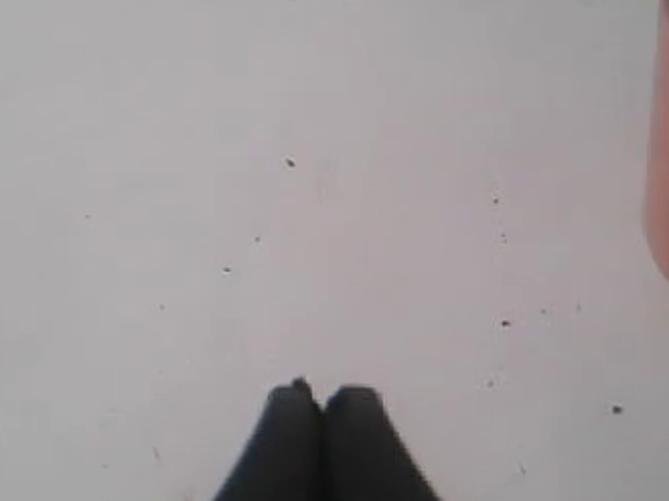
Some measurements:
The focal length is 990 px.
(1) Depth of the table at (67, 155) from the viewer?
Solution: 378 mm
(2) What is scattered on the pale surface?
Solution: Small dark specks are scattered on the pale surface.
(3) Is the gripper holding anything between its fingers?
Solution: No, the gripper's fingers are empty.
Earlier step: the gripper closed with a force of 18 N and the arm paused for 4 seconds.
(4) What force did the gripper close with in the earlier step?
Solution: The gripper closed with a force of 18 N.
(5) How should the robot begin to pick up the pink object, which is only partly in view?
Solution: Move right to see it fully first.
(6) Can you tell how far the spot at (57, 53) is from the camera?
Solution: 435 mm
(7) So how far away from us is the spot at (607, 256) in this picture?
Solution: 292 mm
